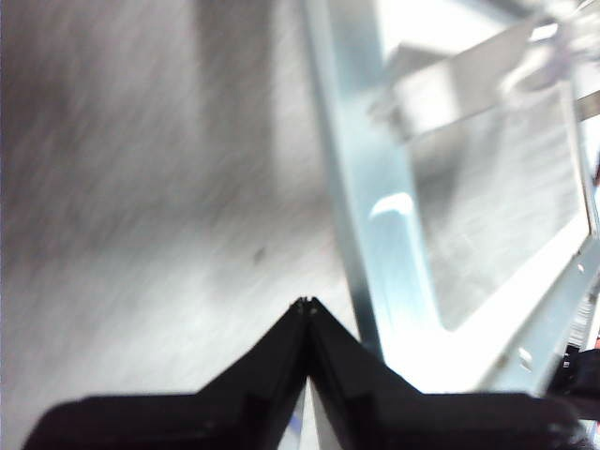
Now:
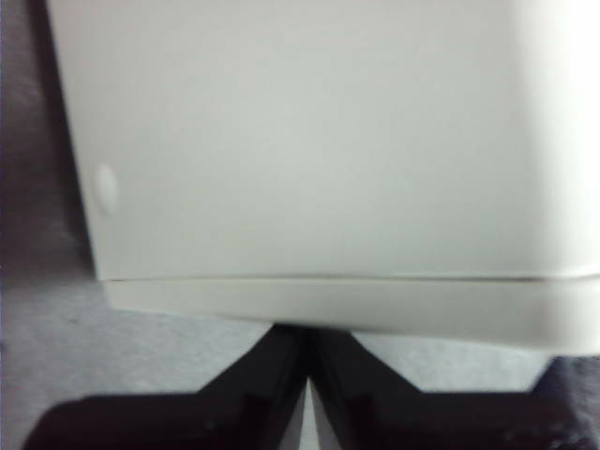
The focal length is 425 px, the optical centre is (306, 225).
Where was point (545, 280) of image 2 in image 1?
out of view
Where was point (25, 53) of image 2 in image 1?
out of view
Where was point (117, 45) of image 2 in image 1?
out of view
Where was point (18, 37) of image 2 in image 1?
out of view
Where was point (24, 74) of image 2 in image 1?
out of view
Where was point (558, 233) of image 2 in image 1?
out of view
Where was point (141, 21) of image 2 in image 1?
out of view
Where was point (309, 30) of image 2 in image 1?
out of view
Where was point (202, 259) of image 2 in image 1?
out of view
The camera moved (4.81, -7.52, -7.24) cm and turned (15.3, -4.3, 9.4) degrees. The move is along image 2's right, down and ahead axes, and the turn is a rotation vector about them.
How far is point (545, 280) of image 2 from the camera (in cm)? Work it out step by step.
Match in image 1: out of view, so can't triangulate
Estimated depth: about 6.4 cm
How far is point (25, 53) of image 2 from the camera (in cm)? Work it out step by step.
Match in image 1: out of view, so can't triangulate
Estimated depth: about 19.7 cm
